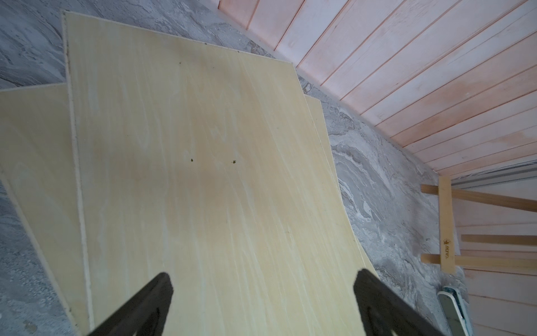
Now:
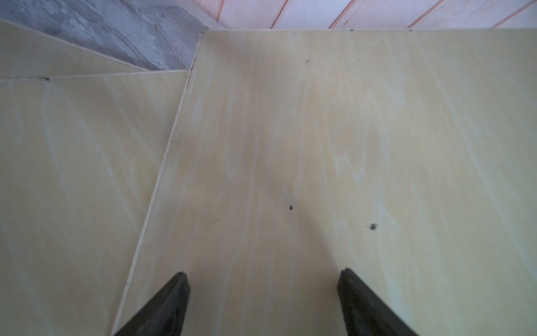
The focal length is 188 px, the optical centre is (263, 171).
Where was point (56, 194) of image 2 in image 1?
[201, 118]
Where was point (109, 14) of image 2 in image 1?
[191, 31]
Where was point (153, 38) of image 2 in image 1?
[215, 44]
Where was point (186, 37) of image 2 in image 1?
[232, 42]
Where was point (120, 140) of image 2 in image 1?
[220, 96]
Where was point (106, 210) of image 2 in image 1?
[225, 124]
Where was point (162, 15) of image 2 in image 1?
[217, 29]
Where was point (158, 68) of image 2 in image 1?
hidden
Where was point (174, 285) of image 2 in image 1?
on the gripper
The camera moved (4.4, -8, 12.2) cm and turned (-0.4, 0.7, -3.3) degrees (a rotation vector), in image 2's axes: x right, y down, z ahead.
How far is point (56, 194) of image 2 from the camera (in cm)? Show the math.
In image 1: (201, 118)
Lens distortion: small
Corrected for the turn = (201, 118) rotated by (0.4, -0.7, 3.3) degrees = (202, 113)
Shift in x = 202 - 56 = 146 px
Pixels from centre = 202 - 263 = -61 px
Depth = (focal length * move right - pixels from centre * move ahead) / shift = (188 * 4.4 - (-61) * 12.2) / 146 = (827.2 - (-744.2)) / 146 = 1571.4 / 146 = 10.8 cm
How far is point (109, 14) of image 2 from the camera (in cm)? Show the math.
In image 1: (191, 31)
Lens distortion: small, but non-square pixels can throw off triangulation
Estimated depth: about 19.0 cm
